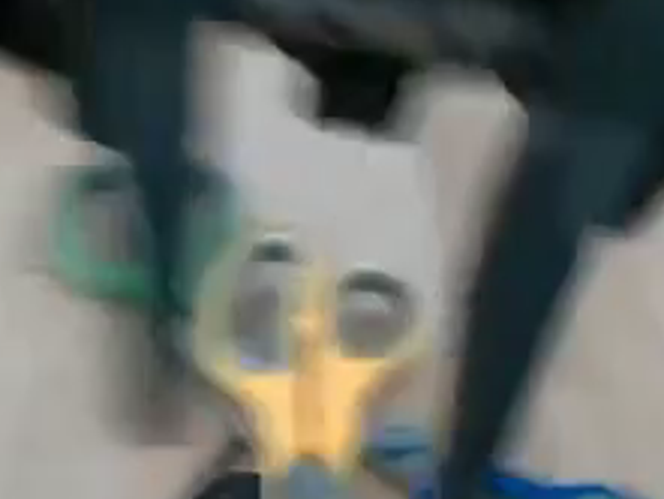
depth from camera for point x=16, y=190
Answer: Approximately 0.384 m.
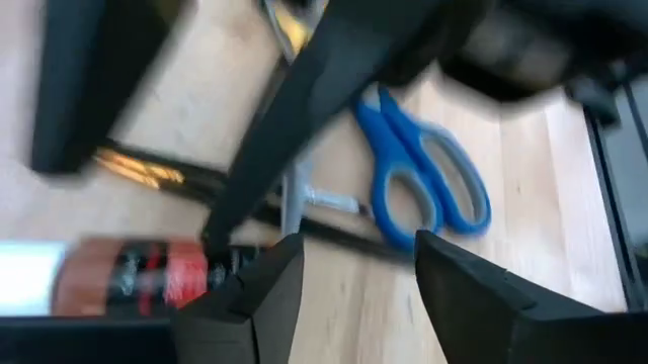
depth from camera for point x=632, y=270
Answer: Approximately 0.217 m.
